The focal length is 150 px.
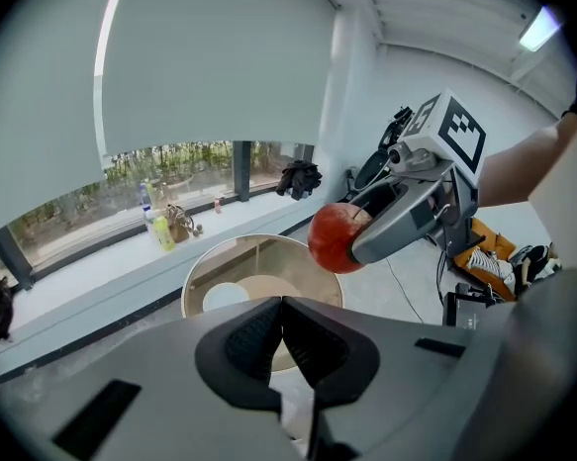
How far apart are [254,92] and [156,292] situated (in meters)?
1.496

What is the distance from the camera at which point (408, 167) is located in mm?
136

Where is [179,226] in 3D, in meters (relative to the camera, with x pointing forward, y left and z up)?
(0.712, 0.600, 0.022)

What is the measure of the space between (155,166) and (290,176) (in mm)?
1247

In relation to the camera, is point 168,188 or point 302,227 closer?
point 168,188

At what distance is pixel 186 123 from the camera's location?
62.1cm

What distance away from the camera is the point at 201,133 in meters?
0.716

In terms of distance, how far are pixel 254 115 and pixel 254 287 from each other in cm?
116.4

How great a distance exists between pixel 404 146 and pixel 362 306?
1.257m

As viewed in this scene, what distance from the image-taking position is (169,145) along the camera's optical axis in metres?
0.744

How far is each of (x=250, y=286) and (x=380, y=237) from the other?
2.518 feet

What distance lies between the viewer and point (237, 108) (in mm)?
788

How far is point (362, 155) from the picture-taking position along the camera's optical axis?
2.323 m

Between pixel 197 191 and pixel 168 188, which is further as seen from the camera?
pixel 197 191

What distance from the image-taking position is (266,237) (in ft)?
2.733

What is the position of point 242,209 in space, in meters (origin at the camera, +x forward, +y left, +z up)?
(1.192, 0.376, 0.176)

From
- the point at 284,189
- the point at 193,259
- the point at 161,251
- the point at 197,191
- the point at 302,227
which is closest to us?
the point at 161,251

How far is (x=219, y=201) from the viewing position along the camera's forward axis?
107.0 cm

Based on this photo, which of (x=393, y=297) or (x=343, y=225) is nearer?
(x=343, y=225)

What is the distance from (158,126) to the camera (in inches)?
20.30

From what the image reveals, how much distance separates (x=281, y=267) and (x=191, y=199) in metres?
0.892

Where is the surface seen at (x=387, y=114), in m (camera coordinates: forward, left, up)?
(1.764, -1.599, 1.839)

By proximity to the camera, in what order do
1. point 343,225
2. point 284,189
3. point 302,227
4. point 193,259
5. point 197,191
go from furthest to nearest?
point 302,227 → point 284,189 → point 197,191 → point 193,259 → point 343,225
